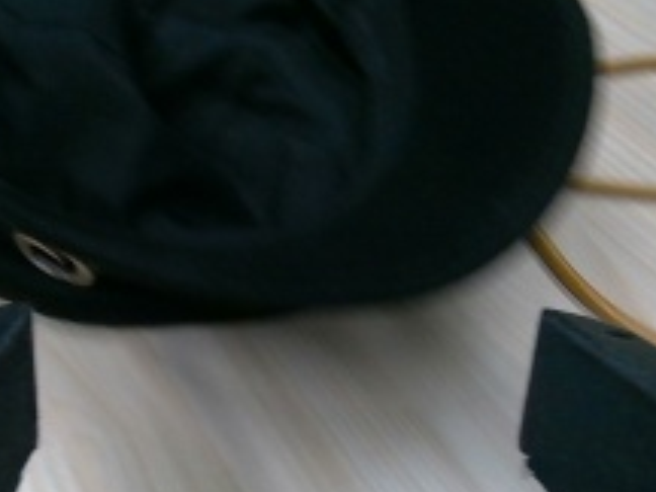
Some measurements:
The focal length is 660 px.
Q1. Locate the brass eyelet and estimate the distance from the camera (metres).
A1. [56, 259], 0.190 metres

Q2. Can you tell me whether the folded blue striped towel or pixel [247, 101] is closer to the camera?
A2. Not in view

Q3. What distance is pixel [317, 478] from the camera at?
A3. 0.188 metres

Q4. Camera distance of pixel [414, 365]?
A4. 0.215 metres

